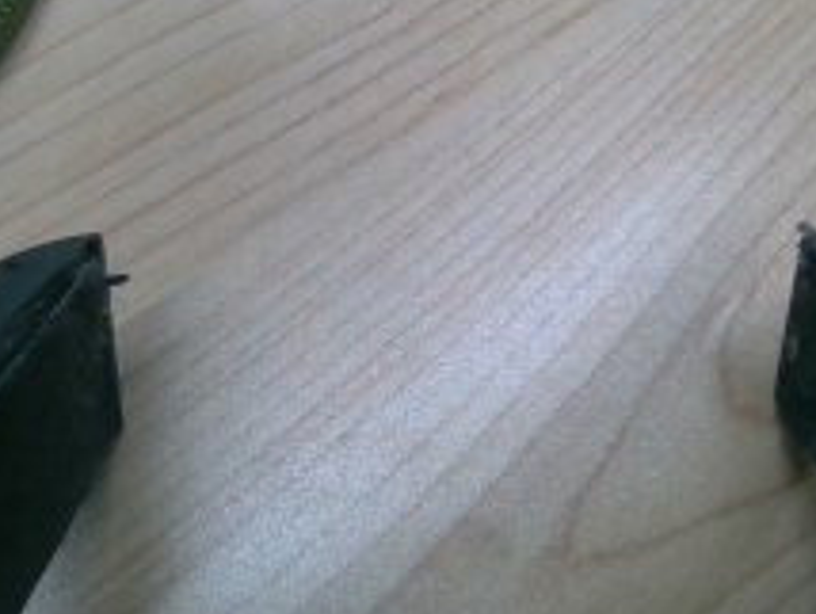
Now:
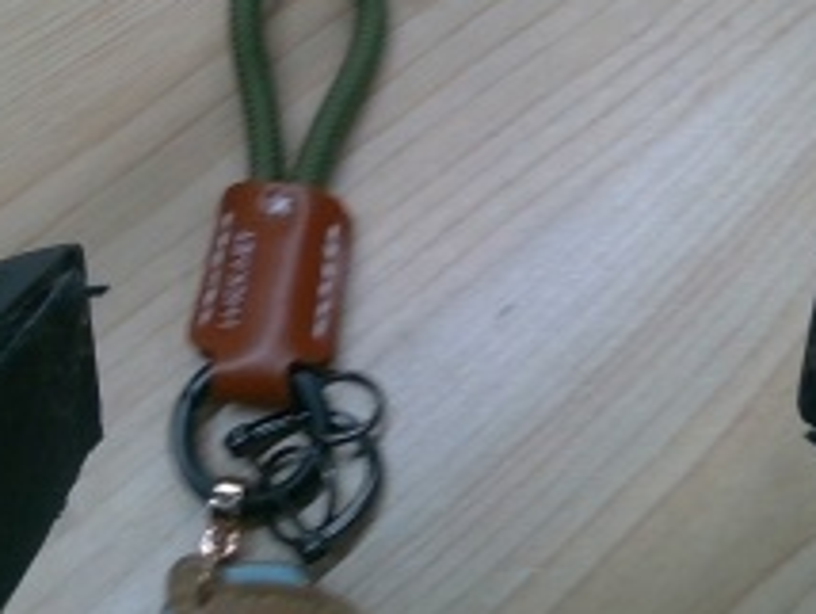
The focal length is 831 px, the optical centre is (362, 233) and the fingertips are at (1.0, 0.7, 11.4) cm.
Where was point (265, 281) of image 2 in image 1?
out of view
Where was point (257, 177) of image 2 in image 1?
out of view
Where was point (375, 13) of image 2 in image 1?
out of view
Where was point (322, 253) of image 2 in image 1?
out of view
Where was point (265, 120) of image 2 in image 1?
out of view
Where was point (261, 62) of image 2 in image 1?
out of view
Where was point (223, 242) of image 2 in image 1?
out of view
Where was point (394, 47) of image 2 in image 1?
[42, 23]
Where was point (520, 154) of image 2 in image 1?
[177, 169]
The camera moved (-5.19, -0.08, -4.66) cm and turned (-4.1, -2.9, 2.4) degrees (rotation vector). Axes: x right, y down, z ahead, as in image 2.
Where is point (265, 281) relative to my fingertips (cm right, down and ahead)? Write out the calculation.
Same point in image 1: out of view, so can't triangulate
Estimated depth ≈ 14.3 cm
Right of the camera = (x − centre x) × depth ÷ focal length = (265 − 362) × 14.3 ÷ 831 = -1.7 cm
Down from the camera = (y − centre y) × depth ÷ focal length = (281 − 233) × 14.3 ÷ 831 = 0.8 cm
Offset = (right, down, depth) − fingertips = (-1.7, 0.8, 14.3) − (1.0, 0.7, 11.4) = (-2.7, 0.1, 2.9) cm
Would the fingertips close on that exact spot? no
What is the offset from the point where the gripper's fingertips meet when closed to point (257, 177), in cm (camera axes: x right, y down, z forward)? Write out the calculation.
Same point in image 1: out of view, so can't triangulate
Estimated depth ≈ 15.6 cm
Right of the camera = (x − centre x) × depth ÷ focal length = (257 − 362) × 15.6 ÷ 831 = -2.0 cm
Down from the camera = (y − centre y) × depth ÷ focal length = (177 − 233) × 15.6 ÷ 831 = -1.1 cm
Offset = (right, down, depth) − fingertips = (-2.0, -1.1, 15.6) − (1.0, 0.7, 11.4) = (-3.0, -1.8, 4.2) cm
Would the fingertips close on that exact spot? no
